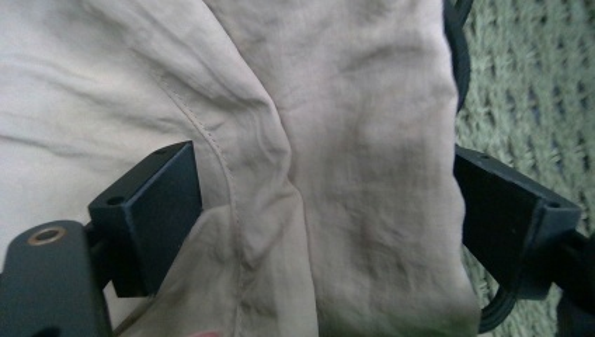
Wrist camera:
The scene depth at the surface at (163,183) is 78 millimeters.
From the viewpoint of this photo, the basket at pixel (533,90) is 129 millimeters away.
Of the surface at (475,214) and the surface at (528,100), the more remote from the camera is the surface at (528,100).
The straight-line distance between the basket at pixel (533,90) and the surface at (504,249) is 92 millimeters.
The picture puts the surface at (489,197) at a depth of 78 millimeters.
The surface at (128,275) sits 69 millimeters from the camera.
The surface at (49,242) appears at a camera distance of 63 millimeters.
The distance from the camera to the surface at (504,249) is 74 millimeters.
